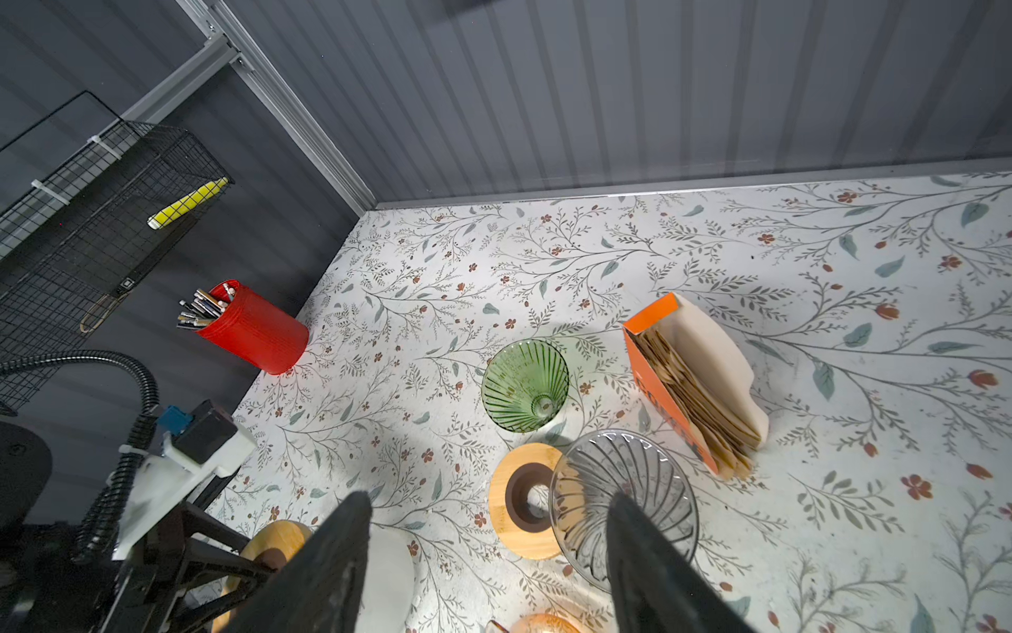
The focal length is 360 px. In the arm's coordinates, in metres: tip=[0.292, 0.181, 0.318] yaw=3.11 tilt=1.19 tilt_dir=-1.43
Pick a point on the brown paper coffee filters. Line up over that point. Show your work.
Brown paper coffee filters: at (689, 405)
Going straight down, the gripper lands at: (621, 583)
Offset right in the image ≈ 0.090 m
Offset up in the image ≈ 0.106 m
Image right, in the arm's axes = (cos(yaw), sin(yaw)) = (cos(3.11), sin(3.11)) = (-1.000, 0.032)
Image up, in the arm's axes = (-sin(yaw), cos(yaw)) = (-0.032, -1.000)
Move = offset right × image right + offset up × image up = 0.090 × (-1.000, 0.032) + 0.106 × (-0.032, -1.000) = (-0.093, -0.103) m
New position = tip + move = (0.292, 0.181) + (-0.093, -0.103) = (0.199, 0.078) m
Distance to move = √((-0.093)² + (-0.103)²) = 0.139 m
Lined up already (within 0.02 m)? 0.139 ≥ 0.02, so no
